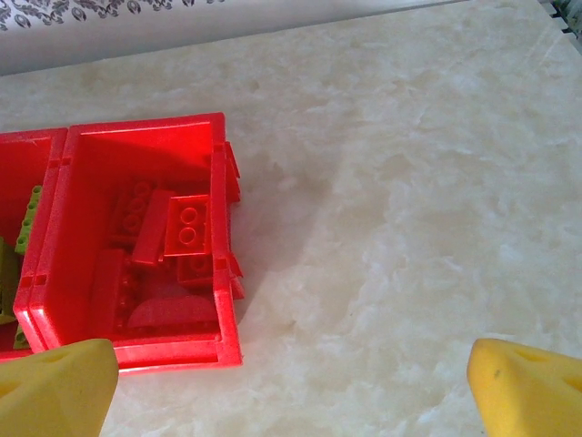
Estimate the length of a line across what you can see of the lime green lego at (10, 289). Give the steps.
Actual size ~ 6.1 cm
Endpoints: (10, 247), (10, 322)
Size in pixels = 322 - 247 = 75 px
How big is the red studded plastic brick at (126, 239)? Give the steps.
Actual size ~ 18.1 cm
Endpoints: (123, 122), (130, 371)
Size in pixels = sqrt((130 - 123)**2 + (371 - 122)**2) = 249 px
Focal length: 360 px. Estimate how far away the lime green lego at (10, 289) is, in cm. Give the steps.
Distance from the camera = focal length * actual size / size in pixels = 360 * 6.1 / 75 = 29.3 cm
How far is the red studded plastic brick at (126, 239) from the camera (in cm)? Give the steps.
Distance from the camera = focal length * actual size / size in pixels = 360 * 18.1 / 249 = 26.2 cm
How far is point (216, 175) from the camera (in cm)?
25.1
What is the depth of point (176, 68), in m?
0.41
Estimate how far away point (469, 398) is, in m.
0.26
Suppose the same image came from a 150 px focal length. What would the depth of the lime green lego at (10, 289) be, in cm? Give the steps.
Distance from the camera = focal length * actual size / size in pixels = 150 * 6.1 / 75 = 12.2 cm
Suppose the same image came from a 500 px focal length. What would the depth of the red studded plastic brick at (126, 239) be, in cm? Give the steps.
Distance from the camera = focal length * actual size / size in pixels = 500 * 18.1 / 249 = 36.3 cm
